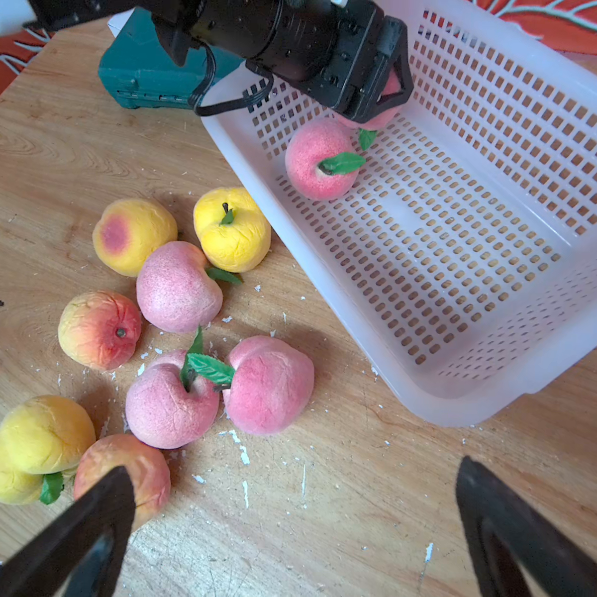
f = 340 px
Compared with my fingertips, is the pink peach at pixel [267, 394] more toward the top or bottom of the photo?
Top.
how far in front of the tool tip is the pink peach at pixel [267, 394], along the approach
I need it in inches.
4.9
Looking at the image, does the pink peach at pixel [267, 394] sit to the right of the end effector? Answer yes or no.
No.
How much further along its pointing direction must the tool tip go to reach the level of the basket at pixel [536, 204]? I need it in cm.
26.8
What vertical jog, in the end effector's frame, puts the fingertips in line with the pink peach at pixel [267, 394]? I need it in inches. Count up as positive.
-3.3
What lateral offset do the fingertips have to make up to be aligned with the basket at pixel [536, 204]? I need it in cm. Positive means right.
23.2
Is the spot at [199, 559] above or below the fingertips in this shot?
Below.
